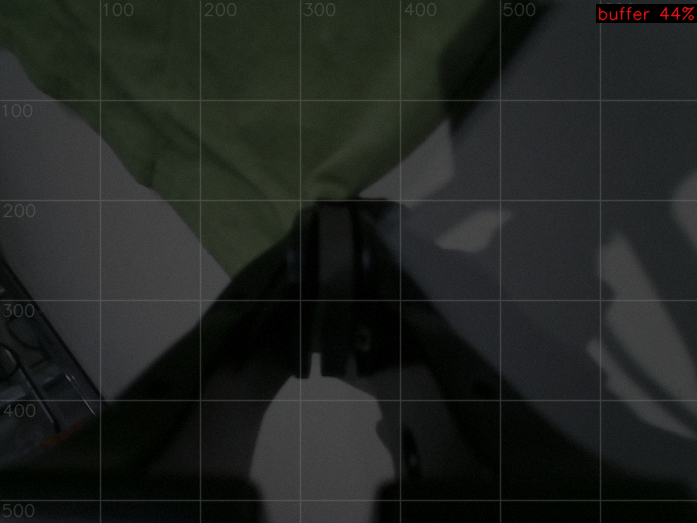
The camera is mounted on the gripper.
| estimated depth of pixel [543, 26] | 7.9 cm |
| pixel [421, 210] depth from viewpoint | 11.1 cm |
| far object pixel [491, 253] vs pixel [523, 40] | Pixel [491, 253] |
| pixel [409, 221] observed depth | 11.4 cm |
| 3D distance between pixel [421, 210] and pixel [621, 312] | 5.4 cm |
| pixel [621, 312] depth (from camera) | 9.4 cm |
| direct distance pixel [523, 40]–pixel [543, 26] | 0.4 cm |
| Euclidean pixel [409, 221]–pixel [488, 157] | 2.8 cm |
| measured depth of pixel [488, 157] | 9.5 cm |
